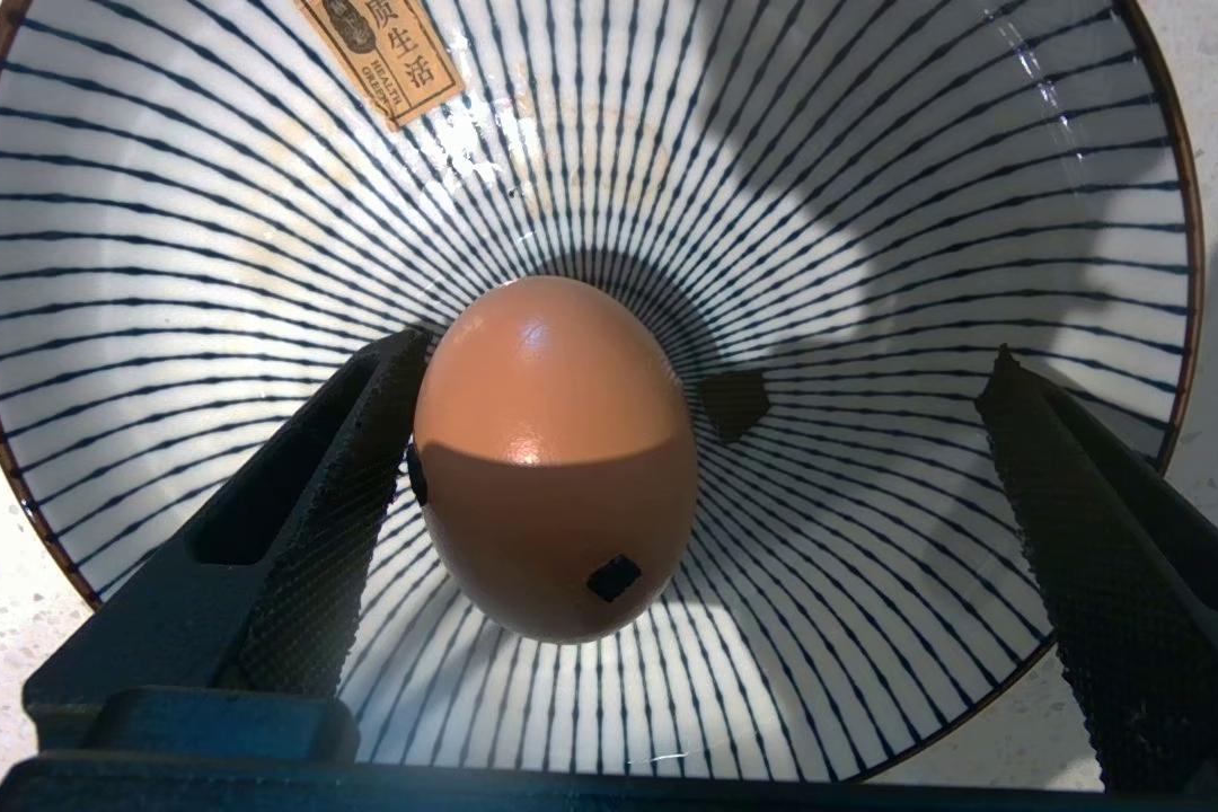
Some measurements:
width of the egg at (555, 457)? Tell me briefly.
About 1.5 inches.

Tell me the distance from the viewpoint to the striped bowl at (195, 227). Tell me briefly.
Maybe 4.6 inches.

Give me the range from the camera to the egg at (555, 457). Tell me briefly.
I'd estimate 3.7 inches.

